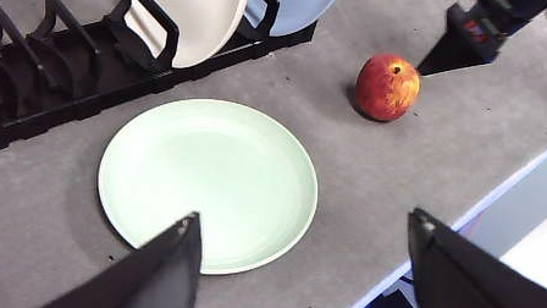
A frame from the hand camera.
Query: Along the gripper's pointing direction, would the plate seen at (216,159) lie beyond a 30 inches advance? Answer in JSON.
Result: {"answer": false}
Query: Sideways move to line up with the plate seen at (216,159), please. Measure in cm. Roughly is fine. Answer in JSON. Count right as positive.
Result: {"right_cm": -9}
